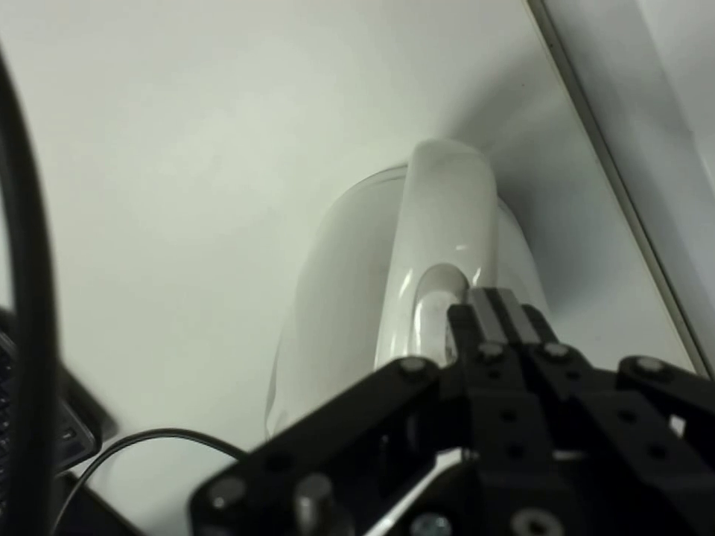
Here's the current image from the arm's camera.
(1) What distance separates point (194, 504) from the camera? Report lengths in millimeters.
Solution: Roughly 84mm from the viewpoint.
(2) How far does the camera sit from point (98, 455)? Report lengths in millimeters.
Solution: Around 517mm.
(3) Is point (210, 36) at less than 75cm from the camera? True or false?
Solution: True.
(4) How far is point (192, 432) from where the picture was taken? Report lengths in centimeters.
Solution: Approximately 49.4cm.
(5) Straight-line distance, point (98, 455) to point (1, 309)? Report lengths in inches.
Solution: Roughly 6.2in.
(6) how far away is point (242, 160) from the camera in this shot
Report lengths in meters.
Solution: Point (242, 160) sits about 0.389m away.
